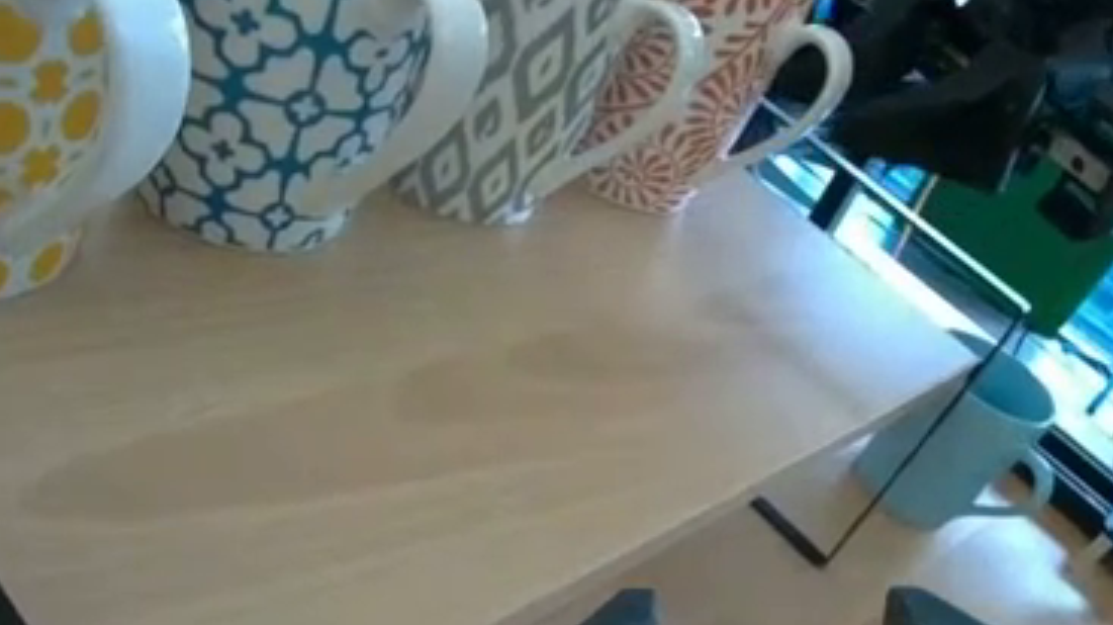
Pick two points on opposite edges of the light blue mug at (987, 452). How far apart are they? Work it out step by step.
Real span ≈ 11.2 cm
Opposite edges: (890, 512), (1053, 412)
Span in pixels = √((1053 - 890)² + (512 - 412)²) = 191 px
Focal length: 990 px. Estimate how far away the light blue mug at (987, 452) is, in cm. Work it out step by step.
Distance from the camera = focal length · real span / span in pixels = 990 · 11.2 / 191 = 58.1 cm
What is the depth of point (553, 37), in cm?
30.1
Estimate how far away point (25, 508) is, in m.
0.20
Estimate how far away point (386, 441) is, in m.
0.26
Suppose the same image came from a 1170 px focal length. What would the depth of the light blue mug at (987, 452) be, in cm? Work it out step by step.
Distance from the camera = focal length · real span / span in pixels = 1170 · 11.2 / 191 = 68.6 cm
